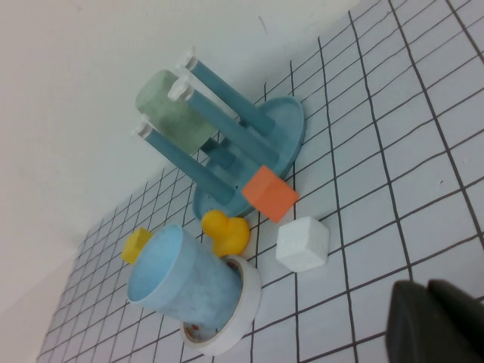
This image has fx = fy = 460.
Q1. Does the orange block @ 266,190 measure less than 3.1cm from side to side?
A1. No.

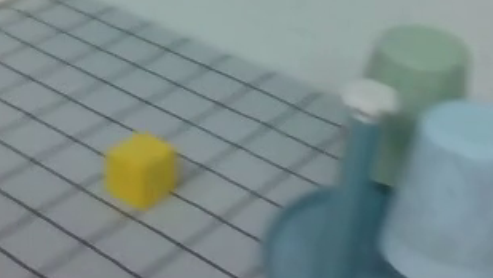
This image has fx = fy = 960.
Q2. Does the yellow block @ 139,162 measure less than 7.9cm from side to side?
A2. Yes.

